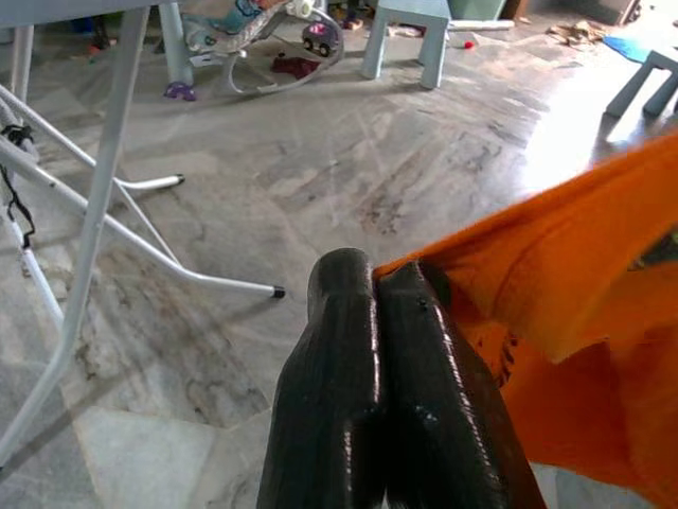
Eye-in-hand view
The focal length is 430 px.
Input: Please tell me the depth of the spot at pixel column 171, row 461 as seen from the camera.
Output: It's roughly 75.5 cm from the lens.
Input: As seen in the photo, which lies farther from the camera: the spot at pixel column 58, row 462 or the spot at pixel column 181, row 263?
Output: It's the spot at pixel column 181, row 263.
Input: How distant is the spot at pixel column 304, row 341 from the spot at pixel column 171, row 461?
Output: I get 82.4 cm.
